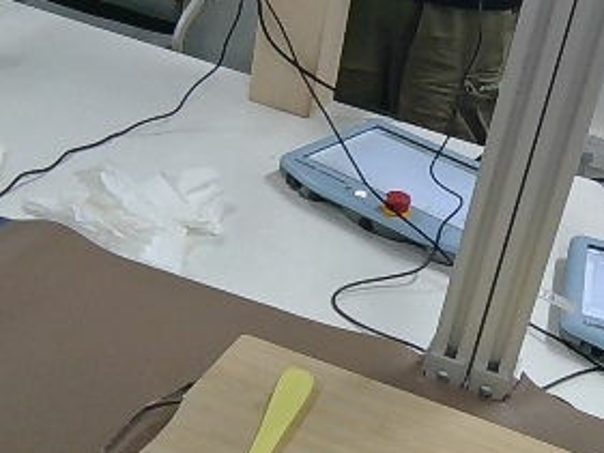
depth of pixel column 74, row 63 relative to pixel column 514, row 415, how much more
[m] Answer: 0.74
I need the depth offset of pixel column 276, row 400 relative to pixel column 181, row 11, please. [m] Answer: -1.87
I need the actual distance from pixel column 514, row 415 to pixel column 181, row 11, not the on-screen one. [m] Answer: 1.99
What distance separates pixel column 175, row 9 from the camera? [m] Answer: 2.51
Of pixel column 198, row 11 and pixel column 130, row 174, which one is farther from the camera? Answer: pixel column 198, row 11
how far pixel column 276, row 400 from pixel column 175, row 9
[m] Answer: 1.99
